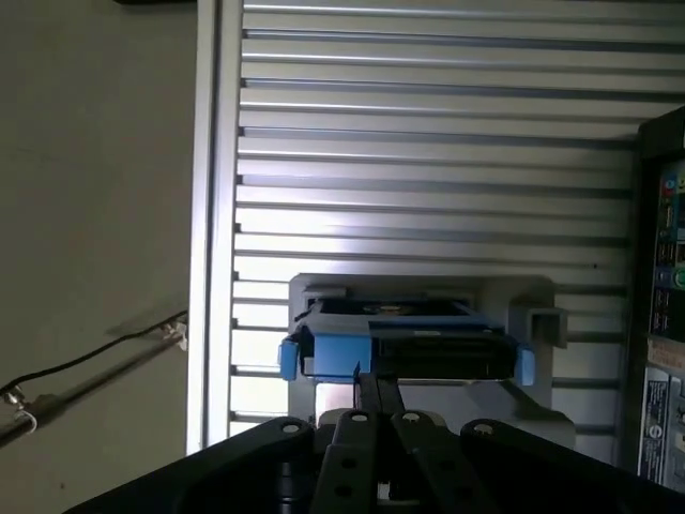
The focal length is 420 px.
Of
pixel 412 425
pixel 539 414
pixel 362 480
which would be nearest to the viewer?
pixel 362 480

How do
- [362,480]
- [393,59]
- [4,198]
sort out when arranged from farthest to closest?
1. [4,198]
2. [393,59]
3. [362,480]

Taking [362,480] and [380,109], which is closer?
[362,480]

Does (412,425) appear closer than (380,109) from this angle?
Yes

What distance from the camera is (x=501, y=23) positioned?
33.9 centimetres

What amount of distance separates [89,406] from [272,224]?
111.8 cm

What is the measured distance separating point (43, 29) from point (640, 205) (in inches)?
57.35

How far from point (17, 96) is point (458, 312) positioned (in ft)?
4.51

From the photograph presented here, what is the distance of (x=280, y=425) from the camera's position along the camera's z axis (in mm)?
99

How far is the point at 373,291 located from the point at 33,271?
3.820 feet

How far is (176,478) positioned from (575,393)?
35.7cm

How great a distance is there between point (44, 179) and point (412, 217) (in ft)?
3.88

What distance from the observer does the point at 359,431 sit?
98 millimetres

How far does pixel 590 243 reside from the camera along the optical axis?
1.124ft

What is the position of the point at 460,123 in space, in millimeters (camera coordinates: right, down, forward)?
(95, -111, 342)

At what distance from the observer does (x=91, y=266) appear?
44.42 inches

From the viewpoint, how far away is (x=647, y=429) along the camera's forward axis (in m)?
0.33

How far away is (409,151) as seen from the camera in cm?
34.4

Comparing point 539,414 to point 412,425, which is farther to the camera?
point 539,414

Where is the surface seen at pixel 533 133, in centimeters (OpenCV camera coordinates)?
(15.5, -10.3, 34.1)

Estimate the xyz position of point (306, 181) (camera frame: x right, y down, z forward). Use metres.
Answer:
(-0.031, -0.064, 0.347)

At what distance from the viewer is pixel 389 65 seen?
0.34 m

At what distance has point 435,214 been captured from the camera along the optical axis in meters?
0.34
